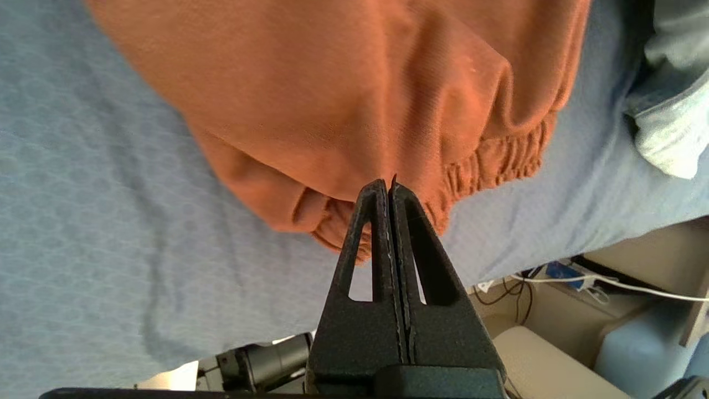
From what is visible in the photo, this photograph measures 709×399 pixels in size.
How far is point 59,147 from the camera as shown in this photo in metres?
0.132

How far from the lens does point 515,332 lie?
1.252 meters

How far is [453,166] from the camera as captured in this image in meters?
0.176

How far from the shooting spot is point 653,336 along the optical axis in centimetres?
112.4

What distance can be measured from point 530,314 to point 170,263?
1.517m

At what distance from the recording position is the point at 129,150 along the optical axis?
144 mm

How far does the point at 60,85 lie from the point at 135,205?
51mm

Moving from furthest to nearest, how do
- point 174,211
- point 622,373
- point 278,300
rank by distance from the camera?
point 622,373 > point 278,300 > point 174,211

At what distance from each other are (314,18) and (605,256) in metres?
1.473

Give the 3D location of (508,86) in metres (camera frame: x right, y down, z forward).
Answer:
(0.066, -0.050, 0.154)

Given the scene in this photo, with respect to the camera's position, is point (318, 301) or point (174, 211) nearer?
point (174, 211)

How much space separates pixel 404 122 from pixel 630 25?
0.900 feet

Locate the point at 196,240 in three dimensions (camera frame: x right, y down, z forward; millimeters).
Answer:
(-75, 17, 171)

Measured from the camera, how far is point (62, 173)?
13.5cm

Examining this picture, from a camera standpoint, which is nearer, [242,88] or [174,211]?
[242,88]

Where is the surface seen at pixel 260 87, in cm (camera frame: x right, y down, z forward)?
(-3.0, -3.8, 11.6)

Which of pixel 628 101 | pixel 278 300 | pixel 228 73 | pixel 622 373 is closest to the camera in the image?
pixel 228 73

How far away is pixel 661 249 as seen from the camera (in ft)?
3.626

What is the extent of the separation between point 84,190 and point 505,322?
1.408m

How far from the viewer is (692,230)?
1037 mm

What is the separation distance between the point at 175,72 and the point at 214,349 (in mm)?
186

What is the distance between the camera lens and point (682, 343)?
1.092 m

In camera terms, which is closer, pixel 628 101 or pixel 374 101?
pixel 374 101
